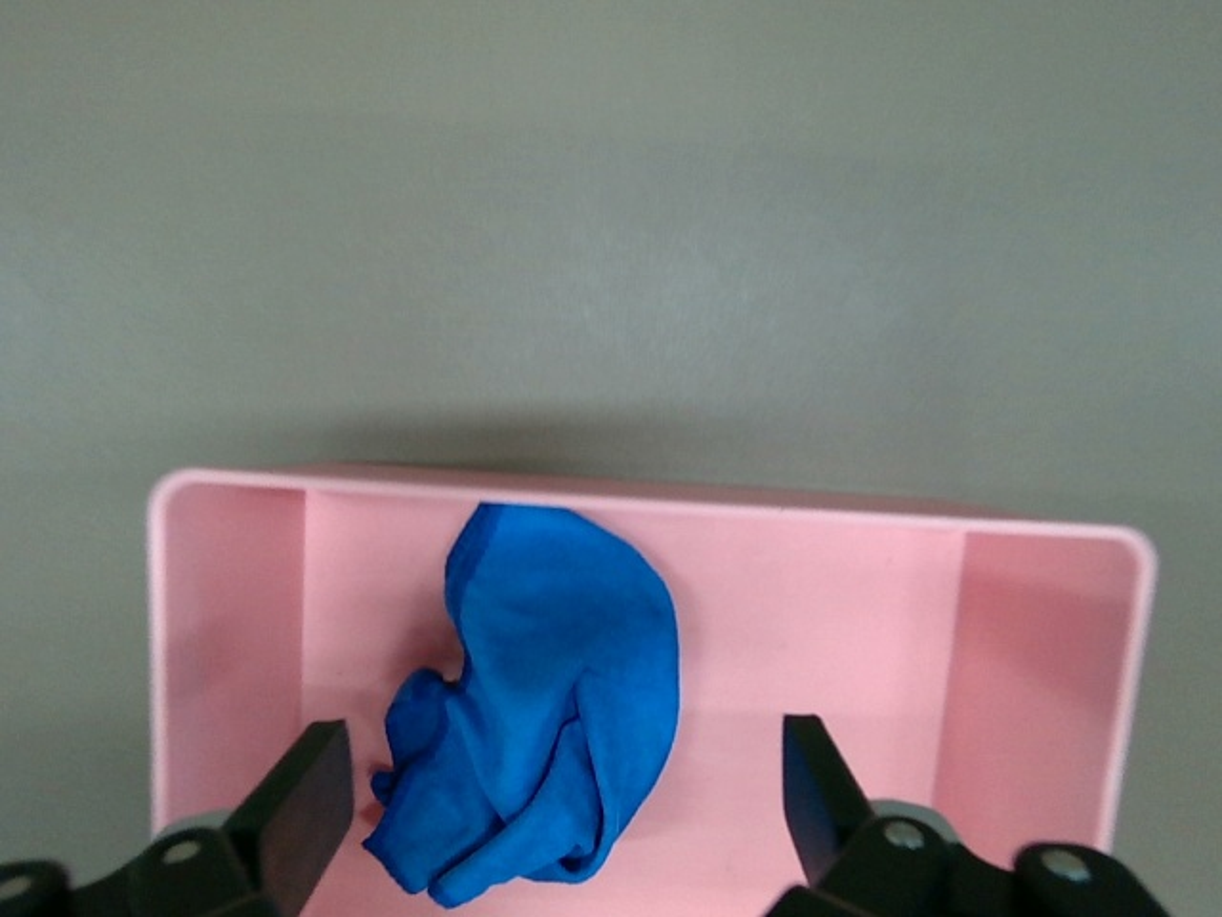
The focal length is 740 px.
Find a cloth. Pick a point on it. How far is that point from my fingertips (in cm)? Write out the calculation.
Where the fingertips would meet: pixel (566, 730), depth ≈ 16.4 cm
Cloth: pixel (527, 759), depth ≈ 29.8 cm
Forward = object depth − fingertip depth = 29.8 − 16.4 = 13.4 cm
Right of the fingertips ≈ -2.5 cm
Down from the fingertips ≈ 6.1 cm
Straight-line distance = √(forward² + right² + down²) = √(13.4² + (-2.5)² + 6.1²) = 14.9 cm
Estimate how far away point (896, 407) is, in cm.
33.1
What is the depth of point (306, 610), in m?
0.330
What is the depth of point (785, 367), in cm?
32.7
